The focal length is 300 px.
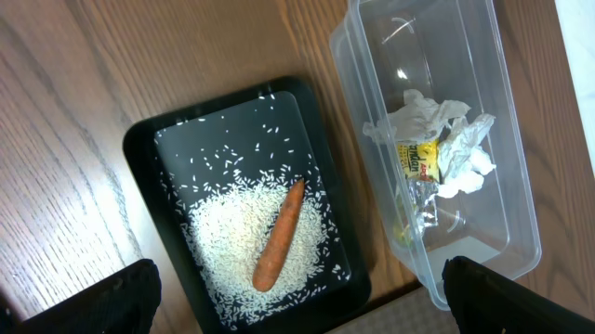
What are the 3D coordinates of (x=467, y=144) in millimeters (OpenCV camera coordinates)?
(177, -25, 317)

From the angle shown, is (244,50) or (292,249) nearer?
(244,50)

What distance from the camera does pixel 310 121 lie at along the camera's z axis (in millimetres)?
338

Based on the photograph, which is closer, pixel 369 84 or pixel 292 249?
pixel 369 84

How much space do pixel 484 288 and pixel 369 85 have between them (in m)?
0.21

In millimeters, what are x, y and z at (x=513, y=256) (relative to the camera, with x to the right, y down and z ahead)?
(238, 99, 331)

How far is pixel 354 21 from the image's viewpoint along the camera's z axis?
0.25 meters

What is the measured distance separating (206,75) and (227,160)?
9.2 centimetres

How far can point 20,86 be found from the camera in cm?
28.7

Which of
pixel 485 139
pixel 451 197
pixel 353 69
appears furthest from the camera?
pixel 451 197

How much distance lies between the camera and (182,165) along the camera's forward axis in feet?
1.06

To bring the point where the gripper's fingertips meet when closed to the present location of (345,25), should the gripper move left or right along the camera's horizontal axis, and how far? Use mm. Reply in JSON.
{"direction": "right", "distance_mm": 43}

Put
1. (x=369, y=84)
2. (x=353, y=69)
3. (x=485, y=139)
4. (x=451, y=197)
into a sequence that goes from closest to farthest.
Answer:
(x=369, y=84)
(x=353, y=69)
(x=485, y=139)
(x=451, y=197)

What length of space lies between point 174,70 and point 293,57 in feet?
0.42

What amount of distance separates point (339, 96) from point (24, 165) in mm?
334

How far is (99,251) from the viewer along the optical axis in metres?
0.32

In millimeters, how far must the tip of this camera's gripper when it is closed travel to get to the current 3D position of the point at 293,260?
277

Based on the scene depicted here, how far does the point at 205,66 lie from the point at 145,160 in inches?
4.59

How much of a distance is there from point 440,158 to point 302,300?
24.0cm

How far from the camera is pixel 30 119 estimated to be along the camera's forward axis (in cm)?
29.2

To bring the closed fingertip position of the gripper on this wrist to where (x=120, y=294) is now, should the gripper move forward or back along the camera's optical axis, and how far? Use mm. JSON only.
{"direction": "back", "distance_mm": 20}

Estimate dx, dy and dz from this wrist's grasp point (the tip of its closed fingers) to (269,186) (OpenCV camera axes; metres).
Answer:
(-0.034, -0.012, 0.249)

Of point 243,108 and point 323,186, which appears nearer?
point 243,108

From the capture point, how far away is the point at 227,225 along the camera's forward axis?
1.116 feet

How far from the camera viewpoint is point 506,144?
0.30 m

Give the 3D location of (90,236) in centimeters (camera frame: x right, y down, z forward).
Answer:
(-22.1, 7.3, 31.6)

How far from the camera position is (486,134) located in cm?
31.9
